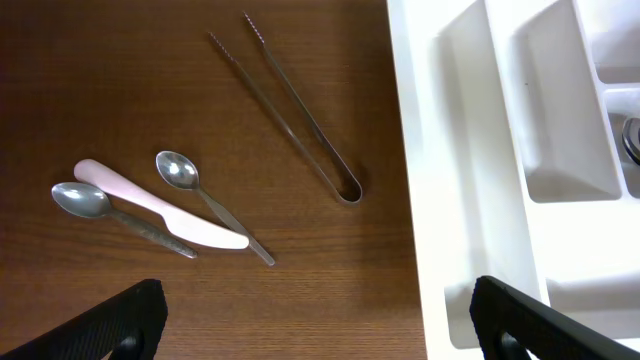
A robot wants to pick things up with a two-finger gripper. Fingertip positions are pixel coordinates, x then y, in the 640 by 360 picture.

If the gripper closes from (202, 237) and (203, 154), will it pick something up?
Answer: No

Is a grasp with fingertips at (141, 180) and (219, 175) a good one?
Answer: Yes

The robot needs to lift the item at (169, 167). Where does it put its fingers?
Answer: [[163, 194], [196, 150]]

